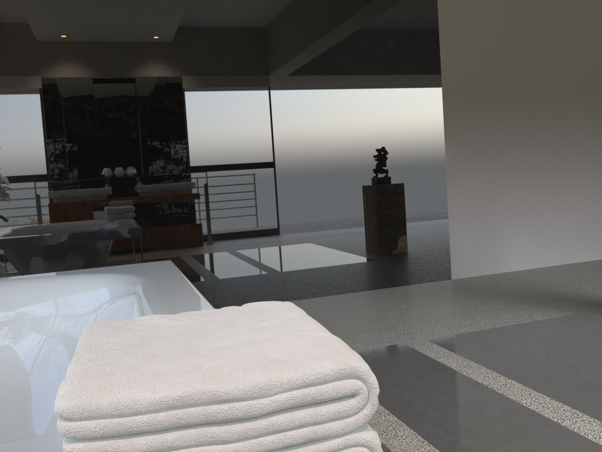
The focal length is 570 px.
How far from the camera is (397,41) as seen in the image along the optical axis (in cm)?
397

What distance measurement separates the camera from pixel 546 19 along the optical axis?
4357 mm

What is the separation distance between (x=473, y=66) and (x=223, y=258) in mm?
2288

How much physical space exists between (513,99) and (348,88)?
1.34m

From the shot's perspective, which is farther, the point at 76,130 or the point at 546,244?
the point at 546,244

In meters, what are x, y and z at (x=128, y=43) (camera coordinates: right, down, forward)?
(-1.04, -1.09, 3.40)

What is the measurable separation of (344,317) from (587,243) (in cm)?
245

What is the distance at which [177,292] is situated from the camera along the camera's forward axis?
5.43ft

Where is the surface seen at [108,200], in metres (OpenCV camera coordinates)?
(-1.15, -0.16, 3.42)

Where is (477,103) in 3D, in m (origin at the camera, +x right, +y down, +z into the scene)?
(1.29, -0.90, 4.20)

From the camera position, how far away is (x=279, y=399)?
54cm

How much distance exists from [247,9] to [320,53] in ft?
1.82

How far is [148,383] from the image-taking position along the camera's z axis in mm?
530

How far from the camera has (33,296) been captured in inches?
81.5

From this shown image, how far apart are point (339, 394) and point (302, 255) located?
10.8ft

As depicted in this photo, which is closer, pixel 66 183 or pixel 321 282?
pixel 66 183

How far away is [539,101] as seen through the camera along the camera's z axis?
4.38 metres

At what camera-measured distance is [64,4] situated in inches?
129

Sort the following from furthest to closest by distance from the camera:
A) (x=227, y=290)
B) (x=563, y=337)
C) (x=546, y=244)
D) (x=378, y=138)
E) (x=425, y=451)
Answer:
(x=546, y=244) → (x=378, y=138) → (x=227, y=290) → (x=563, y=337) → (x=425, y=451)

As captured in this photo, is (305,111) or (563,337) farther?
(305,111)

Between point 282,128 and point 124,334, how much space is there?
124 inches

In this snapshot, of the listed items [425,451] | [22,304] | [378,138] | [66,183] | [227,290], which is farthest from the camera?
[378,138]

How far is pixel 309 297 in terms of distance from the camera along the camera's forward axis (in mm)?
3868
